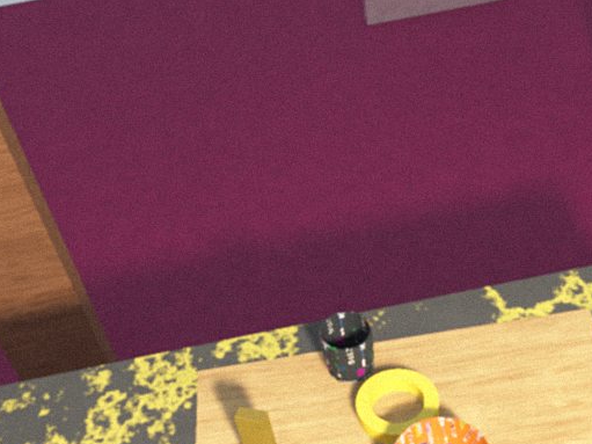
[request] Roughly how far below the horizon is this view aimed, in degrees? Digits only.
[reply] 38
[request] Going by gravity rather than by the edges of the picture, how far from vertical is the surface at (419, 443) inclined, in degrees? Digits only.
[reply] 28
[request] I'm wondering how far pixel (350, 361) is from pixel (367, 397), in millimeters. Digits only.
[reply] 56
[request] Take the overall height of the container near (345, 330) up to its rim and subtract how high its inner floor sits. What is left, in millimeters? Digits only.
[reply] 71
